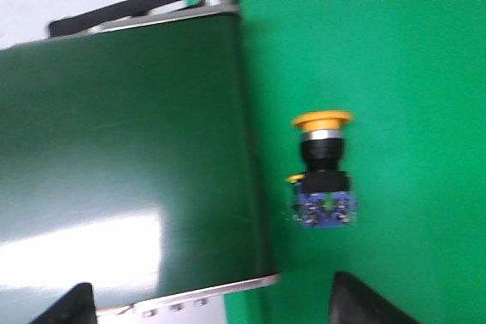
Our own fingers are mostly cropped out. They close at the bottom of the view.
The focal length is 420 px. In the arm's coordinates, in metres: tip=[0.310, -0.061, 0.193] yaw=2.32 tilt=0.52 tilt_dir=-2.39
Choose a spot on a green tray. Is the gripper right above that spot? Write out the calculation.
Green tray: at (401, 64)
Where the gripper would land: (221, 288)
Error right in the picture ≈ 0.137 m
Error up in the picture ≈ 0.154 m
Picture right, in the arm's axes = (cos(yaw), sin(yaw)) = (cos(2.32), sin(2.32)) = (-0.681, 0.732)
Picture up, in the arm's axes = (-sin(yaw), cos(yaw)) = (-0.732, -0.681)
Move = error right × picture right + error up × picture up = 0.137 × (-0.681, 0.732) + 0.154 × (-0.732, -0.681) = (-0.206, -0.005) m
Target = tip + move = (0.310, -0.061) + (-0.206, -0.005) = (0.104, -0.066) m
Distance to move = √((-0.206)² + (-0.005)²) = 0.206 m
Lined up (within 0.02 m)? 0.206 ≥ 0.02, so no
